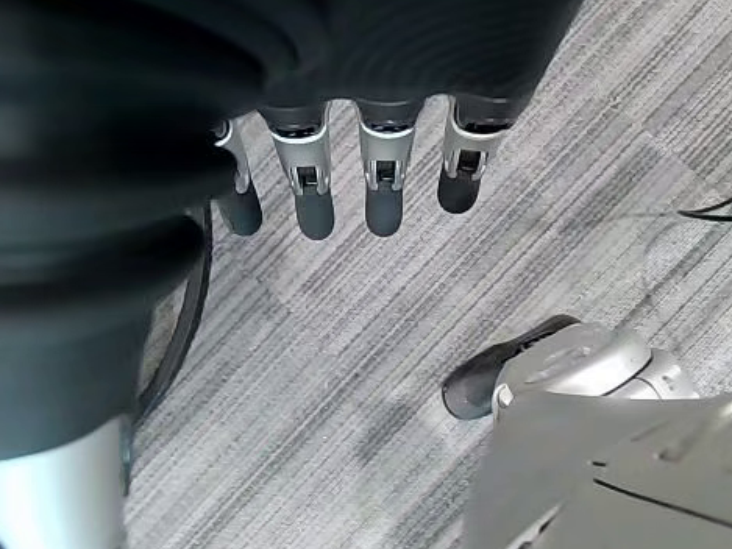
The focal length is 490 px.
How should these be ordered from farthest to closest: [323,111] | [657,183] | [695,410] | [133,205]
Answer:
[657,183] > [695,410] > [323,111] > [133,205]

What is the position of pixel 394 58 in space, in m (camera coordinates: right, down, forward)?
(0.005, -0.037, 0.084)

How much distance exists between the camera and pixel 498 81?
0.10 metres

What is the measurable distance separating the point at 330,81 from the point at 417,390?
546mm

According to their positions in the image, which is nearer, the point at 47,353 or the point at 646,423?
the point at 47,353

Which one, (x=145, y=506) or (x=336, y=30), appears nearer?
(x=336, y=30)

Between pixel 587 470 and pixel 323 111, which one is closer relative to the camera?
pixel 323 111

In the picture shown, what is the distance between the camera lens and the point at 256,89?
73mm

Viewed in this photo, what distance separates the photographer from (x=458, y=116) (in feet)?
0.42

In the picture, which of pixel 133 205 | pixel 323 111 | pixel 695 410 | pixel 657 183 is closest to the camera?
pixel 133 205

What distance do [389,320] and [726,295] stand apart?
400 mm

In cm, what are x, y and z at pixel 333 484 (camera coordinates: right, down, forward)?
(-4.0, 25.6, 60.5)

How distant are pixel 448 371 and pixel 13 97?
23.00 inches

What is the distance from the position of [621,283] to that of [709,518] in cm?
51.8

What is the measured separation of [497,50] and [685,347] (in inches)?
24.60

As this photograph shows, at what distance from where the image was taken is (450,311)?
23.81 inches

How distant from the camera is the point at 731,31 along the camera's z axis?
60.6cm

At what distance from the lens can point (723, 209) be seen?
58.7 centimetres

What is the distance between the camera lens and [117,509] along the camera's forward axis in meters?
0.10

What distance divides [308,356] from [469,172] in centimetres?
48.2

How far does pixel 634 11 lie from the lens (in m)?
0.62

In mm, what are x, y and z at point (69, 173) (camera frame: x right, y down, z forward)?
(-32, -11, 54)

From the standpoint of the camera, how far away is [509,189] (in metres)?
0.61
